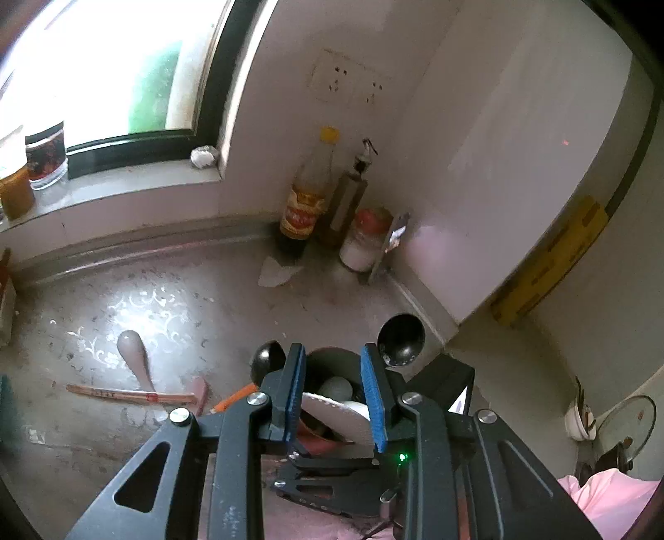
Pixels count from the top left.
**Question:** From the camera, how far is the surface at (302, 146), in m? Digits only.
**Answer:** 0.402

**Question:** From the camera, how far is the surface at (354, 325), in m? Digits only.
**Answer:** 0.438

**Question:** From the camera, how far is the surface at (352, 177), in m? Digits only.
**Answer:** 0.470

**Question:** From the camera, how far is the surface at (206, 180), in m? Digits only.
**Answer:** 0.362

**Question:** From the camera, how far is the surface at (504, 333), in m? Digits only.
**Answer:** 0.606

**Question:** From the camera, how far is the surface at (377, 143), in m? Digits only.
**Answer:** 0.467

